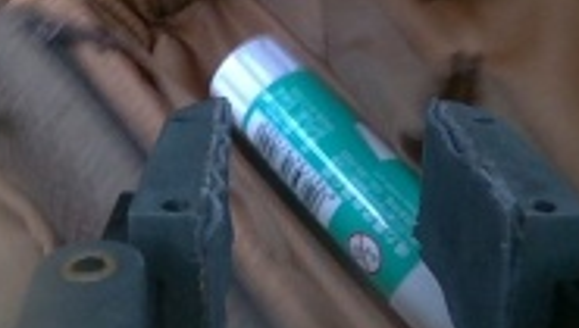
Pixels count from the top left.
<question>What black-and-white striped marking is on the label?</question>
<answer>A barcode</answer>
<question>please estimate depth for pixel x=167, y=39
I need it in cm. Leave out the unit.</question>
<answer>19.1</answer>
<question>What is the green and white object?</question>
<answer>It looks like a tube or stick with a printed label.</answer>
<question>Pixel x=311, y=79 is how far from the camera? I need it in cm. Leave out the unit.</question>
<answer>16.5</answer>
<question>closer to camera: pixel x=536, y=207 or pixel x=17, y=238?</question>
<answer>pixel x=536, y=207</answer>
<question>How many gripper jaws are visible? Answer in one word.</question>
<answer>Two</answer>
<question>Depth reading at the tube at x=317, y=151? I need it in cm. Leave out the unit.</question>
<answer>15.5</answer>
